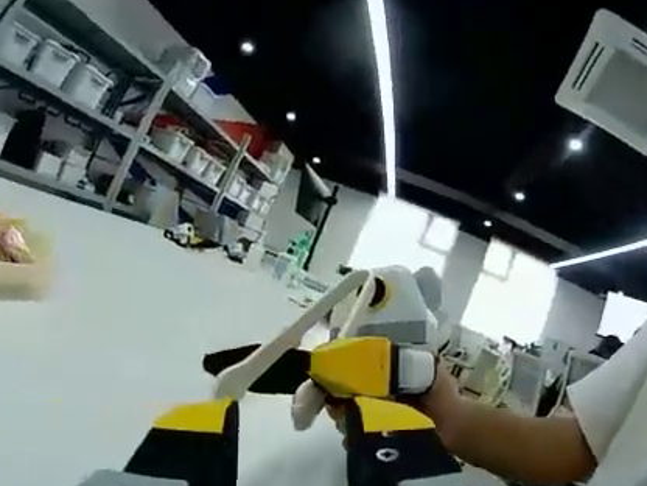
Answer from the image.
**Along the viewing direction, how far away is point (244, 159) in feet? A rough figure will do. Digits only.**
13

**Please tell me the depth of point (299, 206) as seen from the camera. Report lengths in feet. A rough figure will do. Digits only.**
7

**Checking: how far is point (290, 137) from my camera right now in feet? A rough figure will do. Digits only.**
18

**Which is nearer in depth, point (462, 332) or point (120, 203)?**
point (120, 203)

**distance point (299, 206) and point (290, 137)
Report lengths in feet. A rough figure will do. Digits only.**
11

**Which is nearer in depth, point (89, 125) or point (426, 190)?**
point (89, 125)

